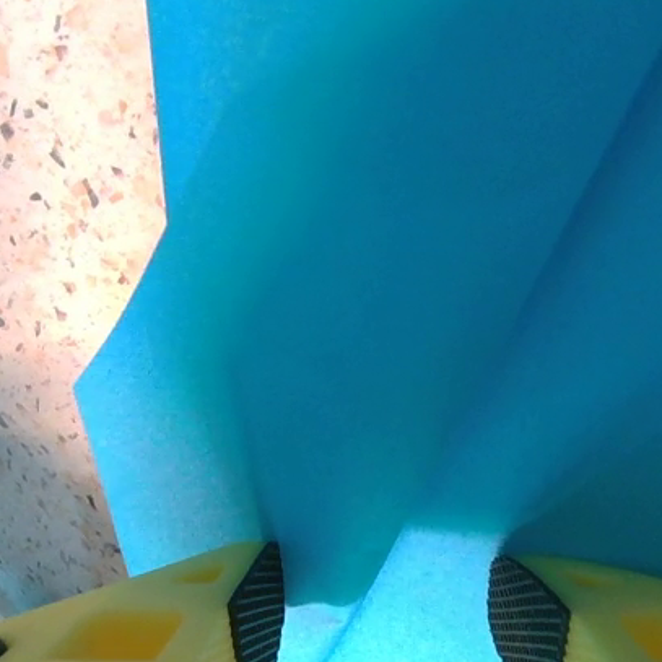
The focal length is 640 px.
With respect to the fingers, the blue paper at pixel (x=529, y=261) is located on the right.
